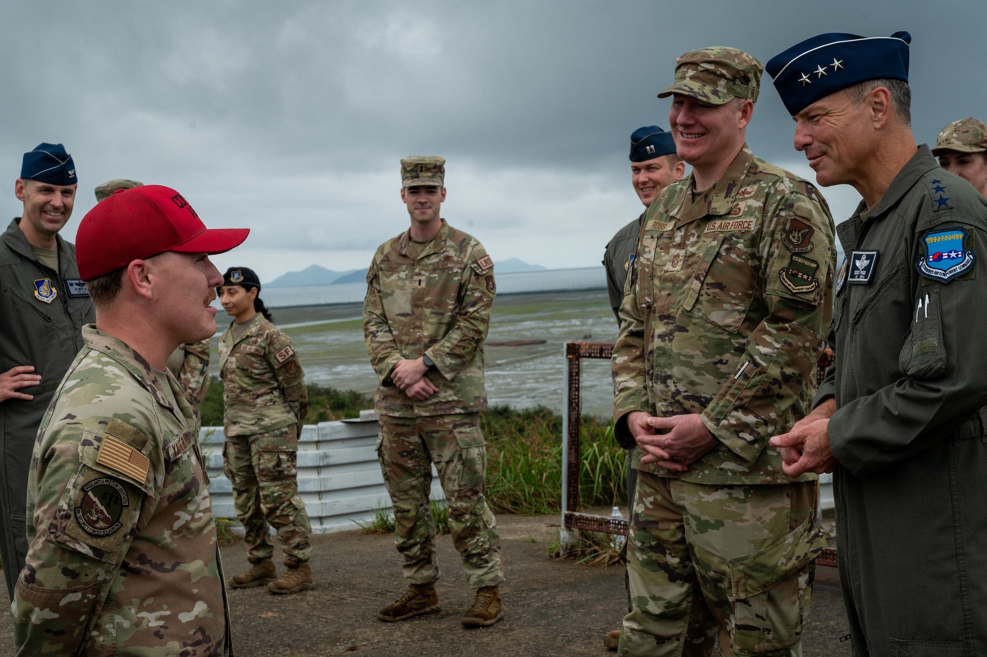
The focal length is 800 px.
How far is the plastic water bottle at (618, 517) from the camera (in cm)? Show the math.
Opposite edges: (614, 505), (619, 549)
Actual size ≈ 34.1 cm
Apparent size = sqrt((619 - 614)^2 + (549 - 505)^2) = 44 px
Depth = focal length * actual size / apparent size = 800 * 34.1 / 44 = 620.0 cm
